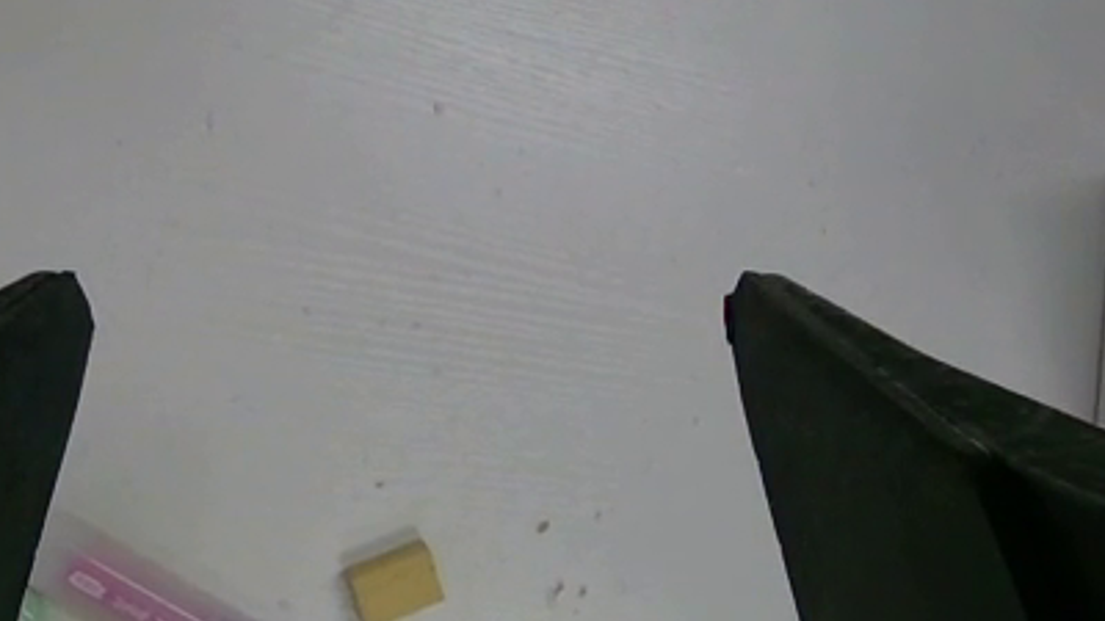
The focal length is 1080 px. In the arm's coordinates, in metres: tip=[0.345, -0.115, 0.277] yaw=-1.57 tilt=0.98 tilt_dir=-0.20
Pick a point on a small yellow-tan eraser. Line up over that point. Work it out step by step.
Small yellow-tan eraser: at (396, 583)
Where the gripper would land: (233, 266)
Offset right in the picture ~ 0.061 m
Offset up in the picture ~ -0.120 m
Picture right, in the arm's axes = (cos(yaw), sin(yaw)) = (cos(-1.57), sin(-1.57)) = (0.001, -1.000)
Picture up, in the arm's axes = (-sin(yaw), cos(yaw)) = (1.000, 0.001)
Move = offset right * picture right + offset up * picture up = 0.061 * (0.001, -1.000) + (-0.120) * (1.000, 0.001) = (-0.120, -0.061) m
New position = tip + move = (0.345, -0.115) + (-0.120, -0.061) = (0.225, -0.176) m
Length of the move = sqrt((-0.120)**2 + (-0.061)**2) = 0.135 m
Lined up to begin with (within 0.02 m)? 0.135 >= 0.02, so no
